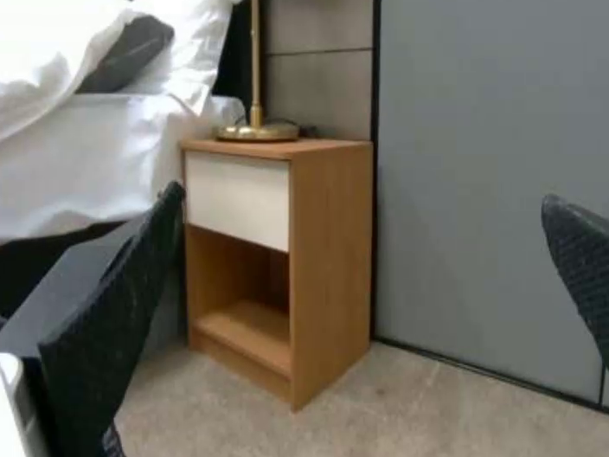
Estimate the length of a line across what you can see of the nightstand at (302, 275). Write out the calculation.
Actual size ~ 48.3 cm
Endpoints: (186, 275), (369, 275)
Apparent size = 369 - 186 = 183 px
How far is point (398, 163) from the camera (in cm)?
108.1
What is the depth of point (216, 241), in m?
1.164
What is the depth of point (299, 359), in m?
0.913
